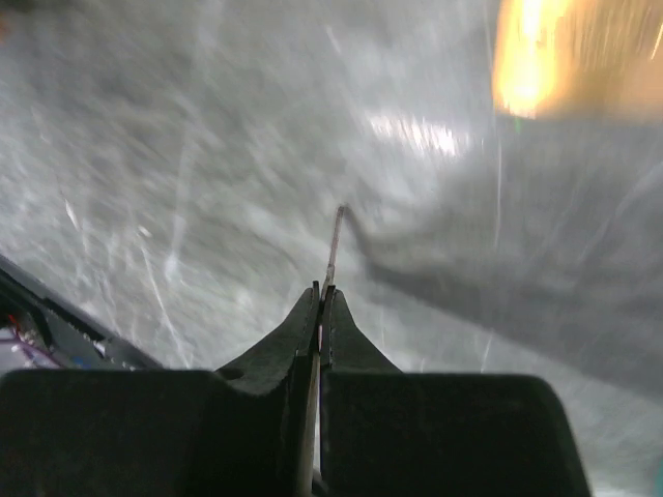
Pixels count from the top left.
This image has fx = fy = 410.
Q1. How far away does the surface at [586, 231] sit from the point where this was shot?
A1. Roughly 11.2 cm from the viewpoint.

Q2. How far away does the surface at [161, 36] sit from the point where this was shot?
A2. Roughly 16.3 cm from the viewpoint.

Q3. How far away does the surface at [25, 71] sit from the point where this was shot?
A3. Roughly 23.1 cm from the viewpoint.

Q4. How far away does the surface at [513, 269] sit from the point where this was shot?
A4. Roughly 12.8 cm from the viewpoint.

